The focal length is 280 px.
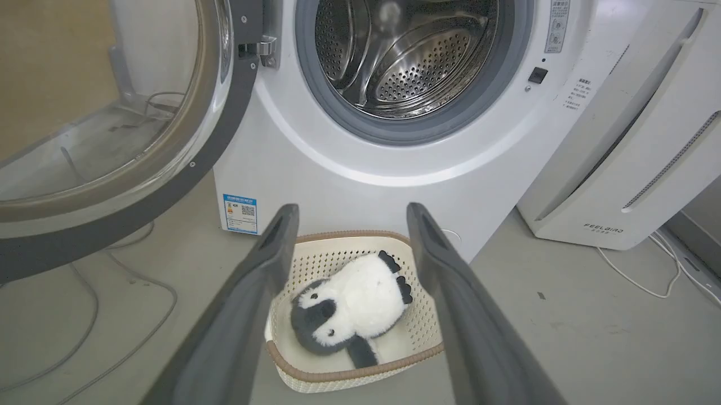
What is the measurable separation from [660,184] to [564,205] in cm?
23.8

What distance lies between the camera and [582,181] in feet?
2.510

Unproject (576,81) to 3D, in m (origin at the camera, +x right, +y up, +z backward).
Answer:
(0.332, 0.172, -0.403)

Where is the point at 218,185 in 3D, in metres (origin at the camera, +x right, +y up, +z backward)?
(-0.278, 0.019, -0.550)

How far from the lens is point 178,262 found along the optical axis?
58.6 centimetres

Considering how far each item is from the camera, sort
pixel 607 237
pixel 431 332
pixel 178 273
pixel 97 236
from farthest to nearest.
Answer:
1. pixel 607 237
2. pixel 178 273
3. pixel 431 332
4. pixel 97 236

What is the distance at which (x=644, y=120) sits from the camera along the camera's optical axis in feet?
1.961

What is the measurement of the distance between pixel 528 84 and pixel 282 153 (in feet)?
1.391

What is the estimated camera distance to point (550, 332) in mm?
628

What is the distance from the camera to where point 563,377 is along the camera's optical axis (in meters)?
0.548

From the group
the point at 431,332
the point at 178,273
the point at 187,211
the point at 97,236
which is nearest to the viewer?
the point at 97,236

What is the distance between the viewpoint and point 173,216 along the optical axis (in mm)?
677

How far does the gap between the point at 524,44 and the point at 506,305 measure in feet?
1.881

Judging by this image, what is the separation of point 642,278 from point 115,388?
1356mm

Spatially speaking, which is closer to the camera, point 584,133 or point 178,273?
point 178,273

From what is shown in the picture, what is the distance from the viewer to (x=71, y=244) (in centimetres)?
28.2

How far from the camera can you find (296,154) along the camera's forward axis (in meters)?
0.499

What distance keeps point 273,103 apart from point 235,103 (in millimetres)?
92

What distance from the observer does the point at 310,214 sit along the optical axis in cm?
59.0

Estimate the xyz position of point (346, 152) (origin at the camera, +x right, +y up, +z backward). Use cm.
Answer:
(-2.0, 7.8, -51.5)

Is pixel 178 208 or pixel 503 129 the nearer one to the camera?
pixel 503 129

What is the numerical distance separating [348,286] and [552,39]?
0.499m

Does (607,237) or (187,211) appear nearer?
(187,211)
